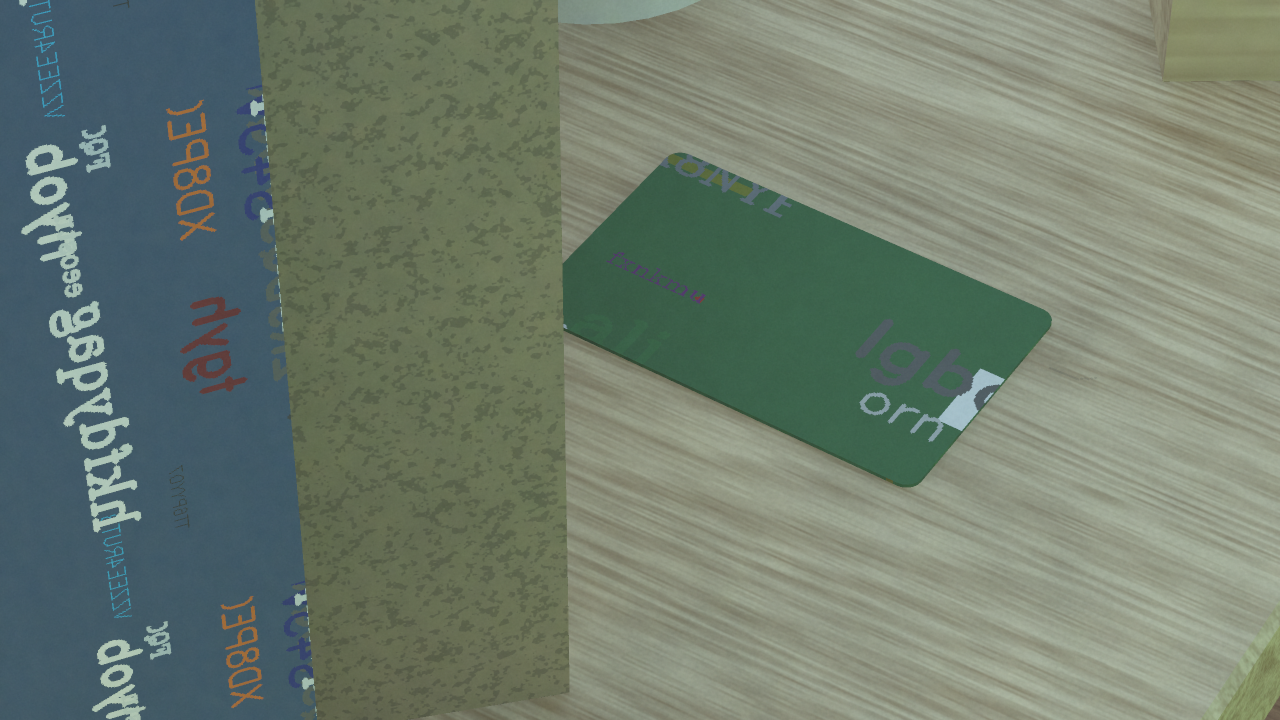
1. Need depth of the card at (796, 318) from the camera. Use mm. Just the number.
747
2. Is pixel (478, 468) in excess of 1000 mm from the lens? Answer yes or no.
no
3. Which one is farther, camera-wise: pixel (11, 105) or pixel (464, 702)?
pixel (464, 702)
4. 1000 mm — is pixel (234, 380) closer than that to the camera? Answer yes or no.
yes
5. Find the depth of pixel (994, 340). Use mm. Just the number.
742
